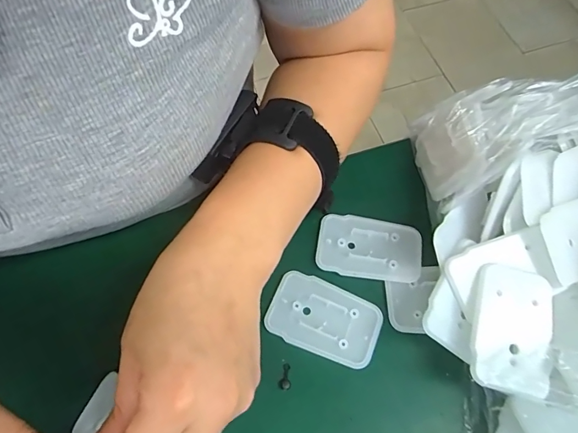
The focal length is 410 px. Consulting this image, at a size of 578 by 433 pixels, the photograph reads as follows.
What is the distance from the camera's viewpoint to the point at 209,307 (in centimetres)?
18.2

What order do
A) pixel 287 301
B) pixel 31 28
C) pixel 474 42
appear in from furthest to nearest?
pixel 474 42
pixel 287 301
pixel 31 28

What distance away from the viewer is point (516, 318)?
0.753 ft

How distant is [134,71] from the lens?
0.158 metres

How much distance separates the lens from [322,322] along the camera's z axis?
0.858 feet

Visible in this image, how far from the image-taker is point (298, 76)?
256 mm

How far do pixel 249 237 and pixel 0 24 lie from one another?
128 millimetres

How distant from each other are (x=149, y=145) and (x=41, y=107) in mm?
42

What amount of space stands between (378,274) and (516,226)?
0.087 meters

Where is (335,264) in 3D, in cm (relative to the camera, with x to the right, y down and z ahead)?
(3.1, 3.2, 27.6)

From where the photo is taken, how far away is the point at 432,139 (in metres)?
0.296

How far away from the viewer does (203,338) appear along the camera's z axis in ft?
0.567

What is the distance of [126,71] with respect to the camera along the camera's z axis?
0.513 feet

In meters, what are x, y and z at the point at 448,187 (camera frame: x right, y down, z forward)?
(0.103, -0.019, 0.266)

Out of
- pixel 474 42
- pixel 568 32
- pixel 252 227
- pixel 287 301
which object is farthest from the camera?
pixel 474 42

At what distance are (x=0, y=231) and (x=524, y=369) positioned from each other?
10.31 inches

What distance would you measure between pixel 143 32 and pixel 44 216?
8.9 centimetres

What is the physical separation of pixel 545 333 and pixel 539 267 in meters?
0.039

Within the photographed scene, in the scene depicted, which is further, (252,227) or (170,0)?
(252,227)

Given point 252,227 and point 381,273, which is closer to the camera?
point 252,227

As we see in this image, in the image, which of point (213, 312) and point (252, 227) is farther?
point (252, 227)

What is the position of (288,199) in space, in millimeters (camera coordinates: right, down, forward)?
(0, -9, 226)

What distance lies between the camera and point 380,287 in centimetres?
27.2
